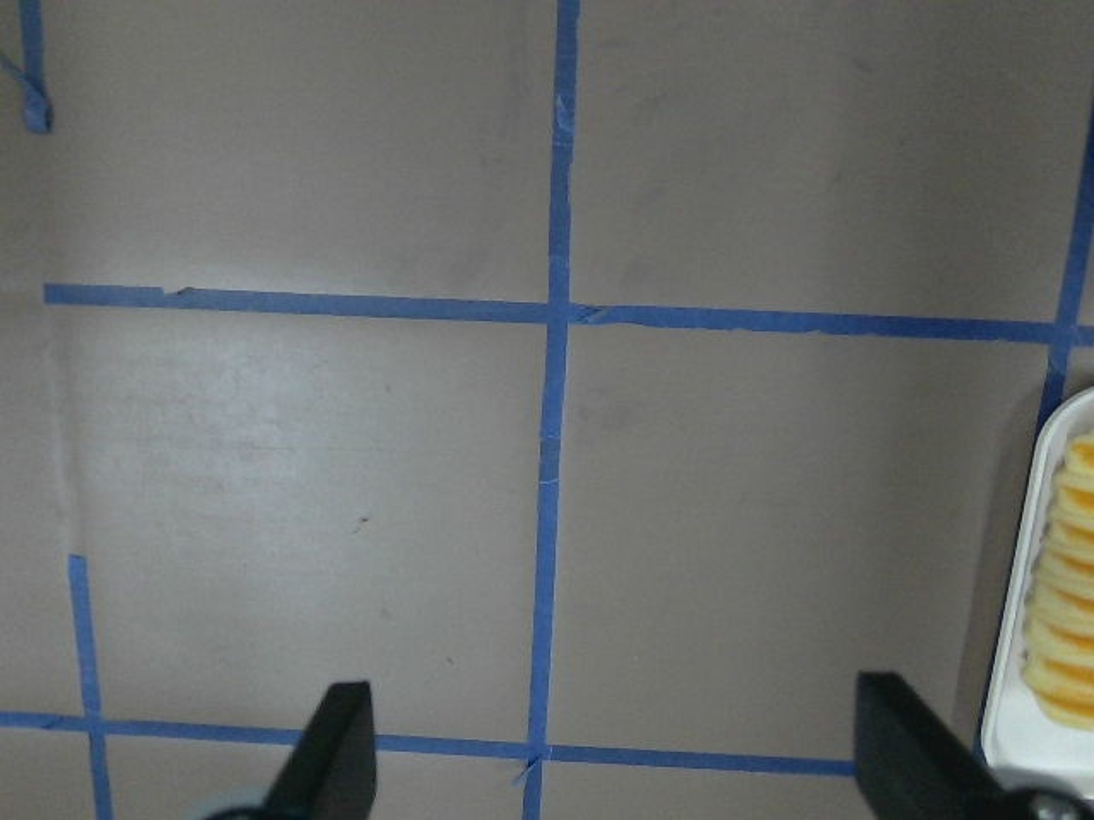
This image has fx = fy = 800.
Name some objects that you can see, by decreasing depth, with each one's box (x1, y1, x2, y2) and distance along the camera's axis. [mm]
white tray: [981, 390, 1094, 800]; 420 mm
yellow sliced food: [1024, 618, 1094, 668]; 377 mm
yellow sliced food: [1027, 581, 1094, 636]; 374 mm

